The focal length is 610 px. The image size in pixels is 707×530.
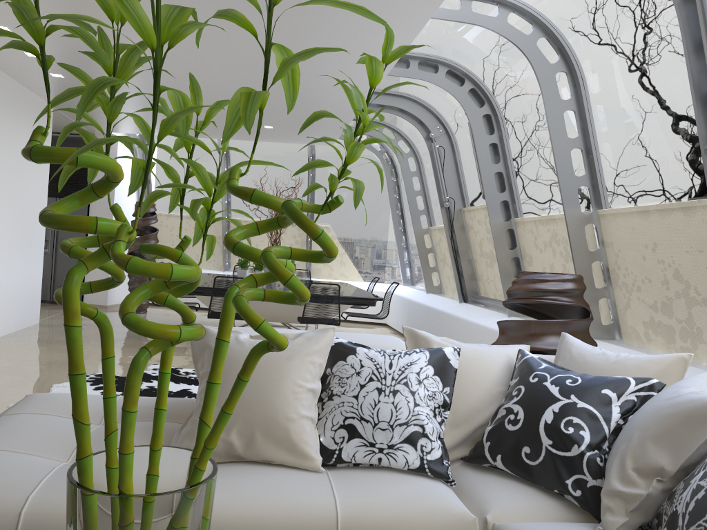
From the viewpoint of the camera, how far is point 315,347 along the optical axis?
2365 mm

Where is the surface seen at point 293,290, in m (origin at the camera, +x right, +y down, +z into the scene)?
(-0.07, 0.03, 0.74)

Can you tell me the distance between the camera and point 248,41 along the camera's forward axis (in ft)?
16.2

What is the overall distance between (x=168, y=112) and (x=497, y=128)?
575cm

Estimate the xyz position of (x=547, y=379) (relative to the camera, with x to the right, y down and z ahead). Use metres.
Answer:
(0.73, 0.43, 2.30)

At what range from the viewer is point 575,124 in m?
4.87

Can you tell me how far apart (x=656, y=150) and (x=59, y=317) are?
26.6 feet

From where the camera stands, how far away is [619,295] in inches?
184

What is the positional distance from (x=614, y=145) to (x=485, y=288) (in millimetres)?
3315

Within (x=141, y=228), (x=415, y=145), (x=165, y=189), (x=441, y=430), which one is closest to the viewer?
(x=441, y=430)

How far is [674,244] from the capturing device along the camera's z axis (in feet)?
12.9

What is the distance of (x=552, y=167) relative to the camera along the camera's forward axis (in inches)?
212

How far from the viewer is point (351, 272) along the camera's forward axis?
11351mm

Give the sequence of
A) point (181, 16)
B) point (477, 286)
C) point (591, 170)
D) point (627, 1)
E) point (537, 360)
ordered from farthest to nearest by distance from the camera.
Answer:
point (477, 286)
point (591, 170)
point (627, 1)
point (537, 360)
point (181, 16)

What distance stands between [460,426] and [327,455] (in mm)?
553

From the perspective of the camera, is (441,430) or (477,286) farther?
(477,286)

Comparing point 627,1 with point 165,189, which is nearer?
point 627,1

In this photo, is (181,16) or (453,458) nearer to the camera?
(181,16)

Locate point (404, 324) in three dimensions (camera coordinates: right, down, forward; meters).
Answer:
(0.79, 0.92, 9.53)

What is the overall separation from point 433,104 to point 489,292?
93.5 inches

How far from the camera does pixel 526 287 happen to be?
389 cm

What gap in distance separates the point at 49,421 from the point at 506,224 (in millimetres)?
4808

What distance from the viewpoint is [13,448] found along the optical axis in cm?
217
